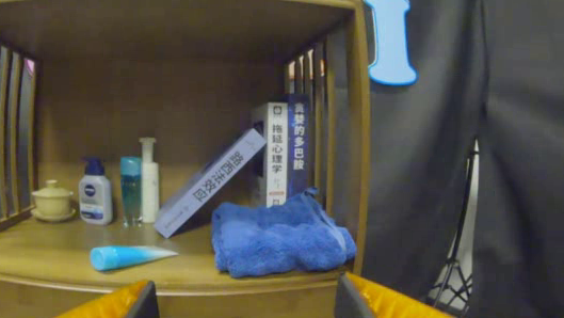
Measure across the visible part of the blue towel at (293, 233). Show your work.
Physical size ≈ 15.5 cm
Endpoints: (214, 246), (339, 226)
Size in the image = √((339 − 214)² + (246 − 226)²) = 127 px
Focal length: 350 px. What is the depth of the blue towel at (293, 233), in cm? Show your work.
Depth = focal length × physical size / size in the image = 350 × 15.5 / 127 = 42.7 cm
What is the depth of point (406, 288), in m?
1.01
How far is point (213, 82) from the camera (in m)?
0.72
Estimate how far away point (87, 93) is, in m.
0.67
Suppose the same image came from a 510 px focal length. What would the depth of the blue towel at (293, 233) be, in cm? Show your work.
Depth = focal length × physical size / size in the image = 510 × 15.5 / 127 = 62.2 cm
